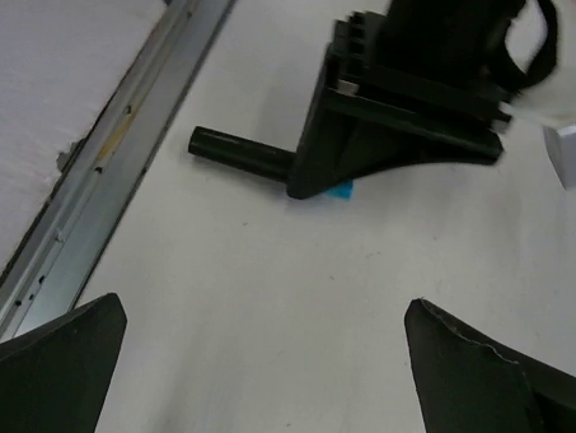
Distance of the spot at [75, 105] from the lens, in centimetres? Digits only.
32.0
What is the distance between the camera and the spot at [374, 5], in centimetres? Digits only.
45.1
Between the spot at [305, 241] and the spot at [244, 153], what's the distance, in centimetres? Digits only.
6.9
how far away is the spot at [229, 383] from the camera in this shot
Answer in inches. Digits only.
10.8
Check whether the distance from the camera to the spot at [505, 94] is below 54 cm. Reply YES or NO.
YES
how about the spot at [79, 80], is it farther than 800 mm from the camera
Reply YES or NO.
NO
